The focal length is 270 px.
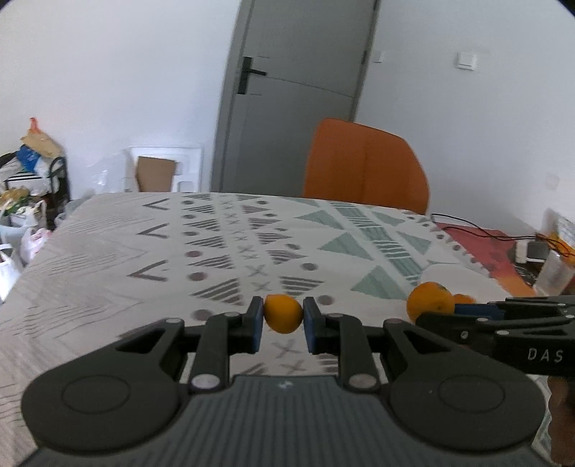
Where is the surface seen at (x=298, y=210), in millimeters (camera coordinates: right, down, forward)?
(22, -52, 460)

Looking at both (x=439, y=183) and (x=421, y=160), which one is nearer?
(x=439, y=183)

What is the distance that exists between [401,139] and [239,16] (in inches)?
47.07

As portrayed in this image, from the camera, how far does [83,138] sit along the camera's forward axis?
121.7cm

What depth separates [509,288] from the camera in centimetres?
39.0

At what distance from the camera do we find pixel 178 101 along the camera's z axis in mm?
1323

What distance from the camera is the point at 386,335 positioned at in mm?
89

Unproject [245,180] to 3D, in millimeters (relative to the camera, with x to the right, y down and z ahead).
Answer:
(-255, -390, 1697)

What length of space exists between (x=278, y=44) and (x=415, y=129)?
3.087ft

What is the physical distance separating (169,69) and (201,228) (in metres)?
1.40

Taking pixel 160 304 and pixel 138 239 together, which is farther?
pixel 138 239

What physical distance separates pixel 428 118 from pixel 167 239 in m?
1.28

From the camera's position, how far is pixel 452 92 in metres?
0.90

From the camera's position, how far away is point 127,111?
1.25m

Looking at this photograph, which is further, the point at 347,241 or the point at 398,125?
the point at 398,125

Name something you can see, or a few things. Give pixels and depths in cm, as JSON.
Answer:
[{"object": "small orange", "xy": [283, 313], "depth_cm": 13.3}, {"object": "orange chair", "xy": [364, 169], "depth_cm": 82.0}, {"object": "patterned tablecloth", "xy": [108, 252], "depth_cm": 26.5}]

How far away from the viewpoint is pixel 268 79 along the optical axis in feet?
4.58

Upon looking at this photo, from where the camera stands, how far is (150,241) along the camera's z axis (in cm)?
30.1
